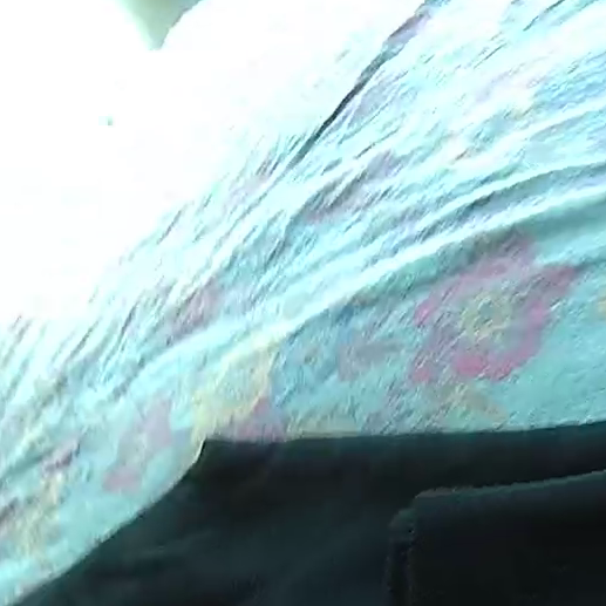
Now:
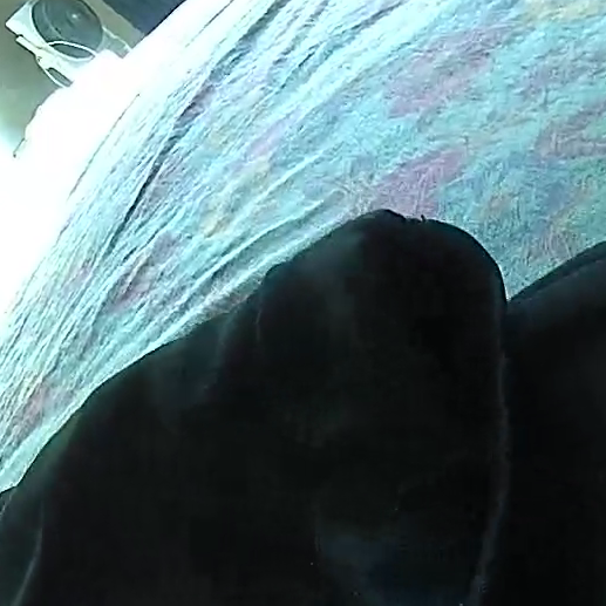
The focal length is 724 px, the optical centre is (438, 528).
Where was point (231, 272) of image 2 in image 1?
[499, 205]
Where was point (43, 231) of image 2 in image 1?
[197, 132]
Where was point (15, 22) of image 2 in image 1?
out of view
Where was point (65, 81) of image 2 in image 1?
out of view
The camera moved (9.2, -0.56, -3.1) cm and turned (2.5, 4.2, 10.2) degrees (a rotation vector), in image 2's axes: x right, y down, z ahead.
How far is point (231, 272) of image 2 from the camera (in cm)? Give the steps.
Match in image 1: (499, 205)
Lens distortion: too large to triangulate
Depth by eye ~ 36.6 cm
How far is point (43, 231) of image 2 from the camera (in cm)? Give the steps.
Match in image 1: (197, 132)
Lens distortion: too large to triangulate
Depth by eye ~ 87.5 cm
